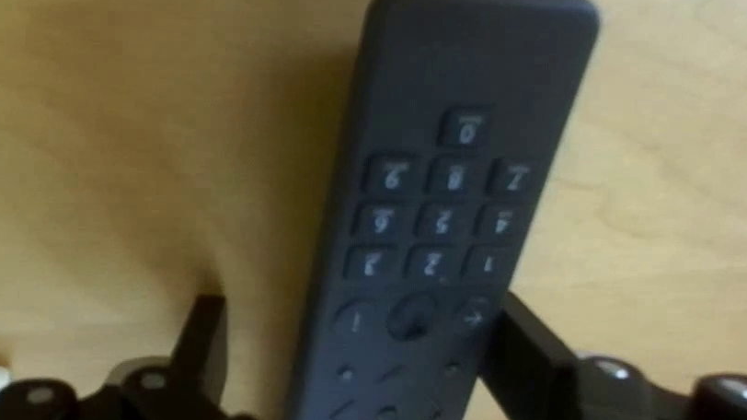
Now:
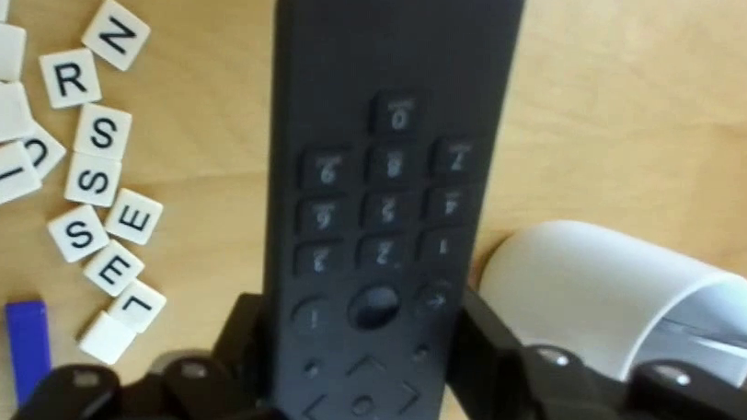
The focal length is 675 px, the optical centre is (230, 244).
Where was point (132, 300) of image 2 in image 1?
out of view
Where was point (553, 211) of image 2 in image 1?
hidden
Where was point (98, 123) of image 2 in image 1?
out of view
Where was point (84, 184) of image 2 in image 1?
out of view
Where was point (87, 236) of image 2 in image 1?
out of view
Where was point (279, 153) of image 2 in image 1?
moved
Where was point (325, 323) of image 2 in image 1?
moved
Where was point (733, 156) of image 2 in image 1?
out of view
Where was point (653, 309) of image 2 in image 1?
out of view
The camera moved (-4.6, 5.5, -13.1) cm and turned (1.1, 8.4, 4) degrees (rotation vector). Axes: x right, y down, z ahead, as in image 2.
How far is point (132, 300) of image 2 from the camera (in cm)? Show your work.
Match in image 1: out of view, so can't triangulate
Depth ~ 29.5 cm
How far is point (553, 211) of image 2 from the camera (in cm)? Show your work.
Match in image 1: hidden, so can't triangulate
Depth ~ 36.3 cm
